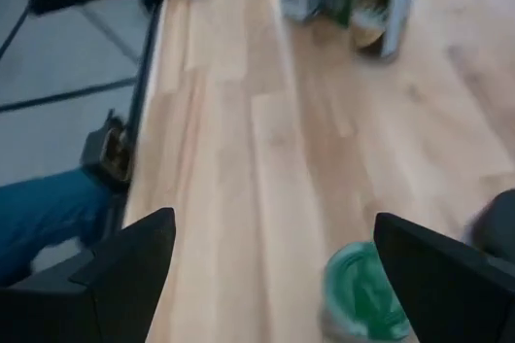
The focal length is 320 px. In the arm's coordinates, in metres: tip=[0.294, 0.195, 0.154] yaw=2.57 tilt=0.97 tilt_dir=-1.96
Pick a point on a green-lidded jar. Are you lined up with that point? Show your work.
Green-lidded jar: at (363, 315)
Spot straight below the gripper: (315, 308)
Offset right in the image ≈ 0.026 m
Offset up in the image ≈ -0.022 m
Image right, in the arm's axes = (cos(yaw), sin(yaw)) = (cos(2.57), sin(2.57)) = (-0.841, 0.541)
Image up, in the arm's axes = (-sin(yaw), cos(yaw)) = (-0.541, -0.841)
Move = offset right × image right + offset up × image up = 0.026 × (-0.841, 0.541) + (-0.022) × (-0.541, -0.841) = (-0.010, 0.033) m
Target = tip + move = (0.294, 0.195) + (-0.010, 0.033) = (0.284, 0.228) m
Length of the move = √((-0.010)² + 0.033²) = 0.034 m
Lined up (within 0.02 m)? 0.034 ≥ 0.02, so no
